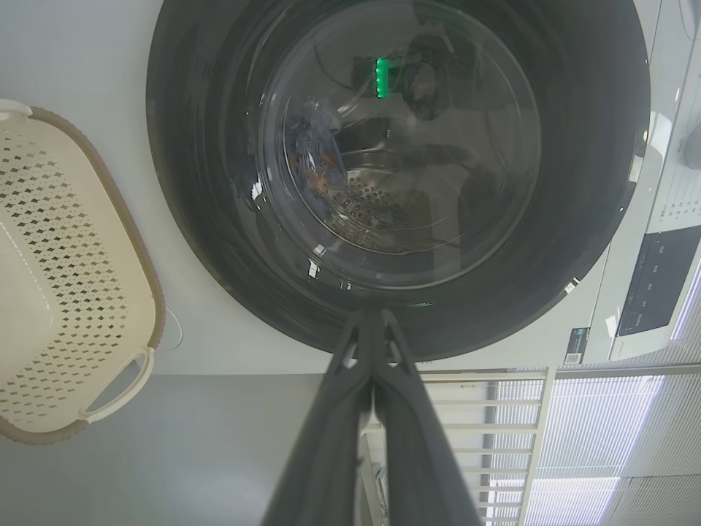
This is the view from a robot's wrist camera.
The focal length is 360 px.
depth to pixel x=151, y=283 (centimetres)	48
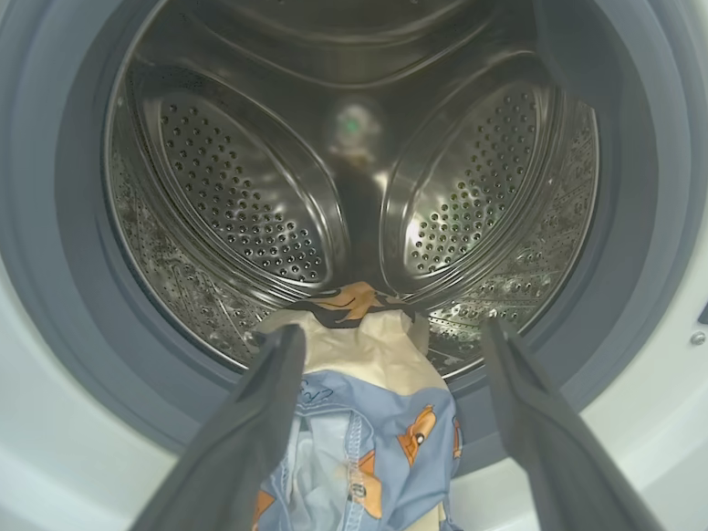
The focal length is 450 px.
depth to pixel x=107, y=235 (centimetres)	27
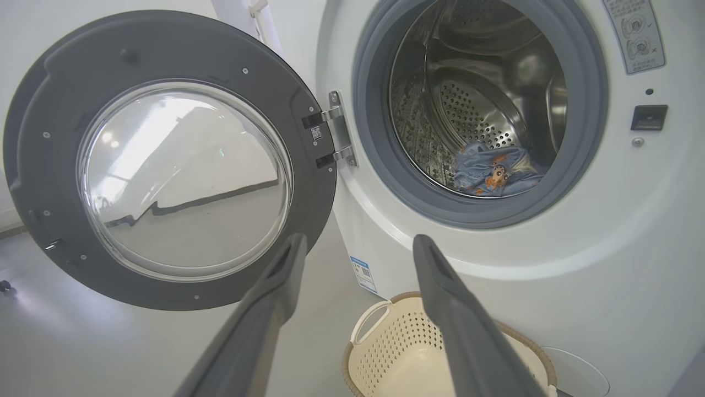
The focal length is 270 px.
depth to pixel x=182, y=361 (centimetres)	71
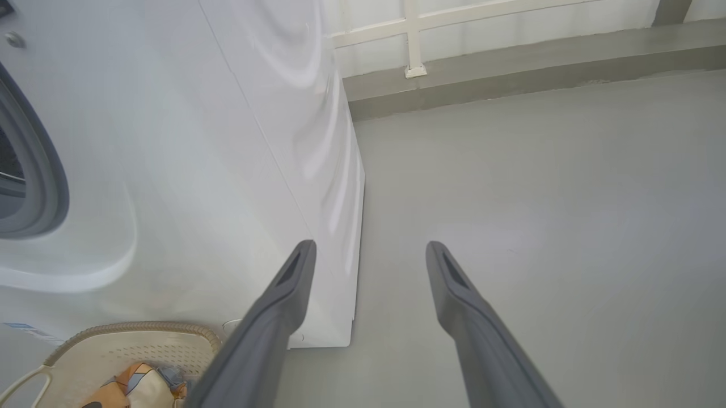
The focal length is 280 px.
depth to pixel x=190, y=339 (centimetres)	38
